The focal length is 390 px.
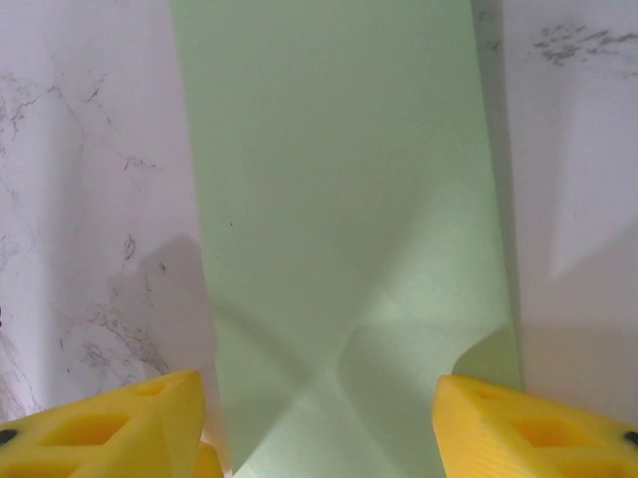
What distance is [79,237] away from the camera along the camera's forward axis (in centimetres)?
20.4

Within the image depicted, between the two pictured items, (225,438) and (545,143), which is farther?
(225,438)

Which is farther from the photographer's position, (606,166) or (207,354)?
(207,354)

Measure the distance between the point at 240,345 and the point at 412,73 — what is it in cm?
10.0

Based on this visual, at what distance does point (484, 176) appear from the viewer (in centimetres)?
8.1

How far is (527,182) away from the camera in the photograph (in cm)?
7.7

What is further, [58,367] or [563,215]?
[58,367]

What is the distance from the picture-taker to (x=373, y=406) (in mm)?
106

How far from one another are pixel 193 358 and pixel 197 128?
8.8 cm

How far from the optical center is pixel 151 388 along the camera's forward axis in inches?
3.18

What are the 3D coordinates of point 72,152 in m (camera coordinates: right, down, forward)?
(-0.124, -0.045, 0.196)

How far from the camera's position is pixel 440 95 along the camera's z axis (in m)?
0.08

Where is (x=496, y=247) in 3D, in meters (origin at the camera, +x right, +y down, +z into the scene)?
(0.037, 0.001, 0.082)

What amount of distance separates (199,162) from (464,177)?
9.0cm

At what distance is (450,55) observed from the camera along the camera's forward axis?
0.269 ft

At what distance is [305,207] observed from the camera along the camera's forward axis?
0.11 meters

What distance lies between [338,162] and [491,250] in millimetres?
43

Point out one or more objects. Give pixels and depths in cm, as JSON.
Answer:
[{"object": "paper", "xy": [339, 199], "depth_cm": 10.3}]
